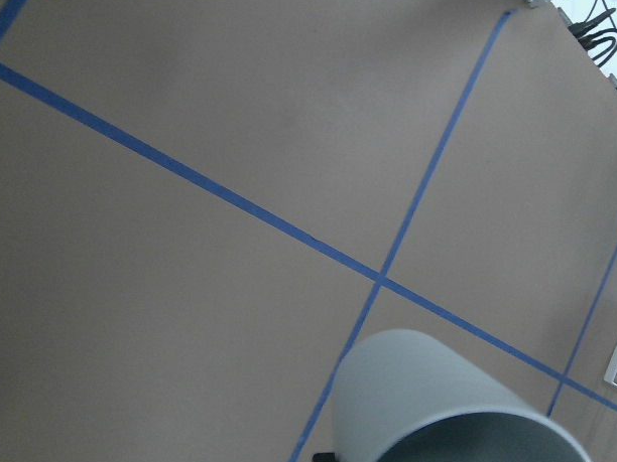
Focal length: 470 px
| nearer the camera, the point at (446,323) or the point at (67,183) | point at (67,183) |
| lens-to-point at (307,443) distance (centimeters) | 48.6 |
| farther target (the point at (201,12), the point at (539,60)) | point at (539,60) |
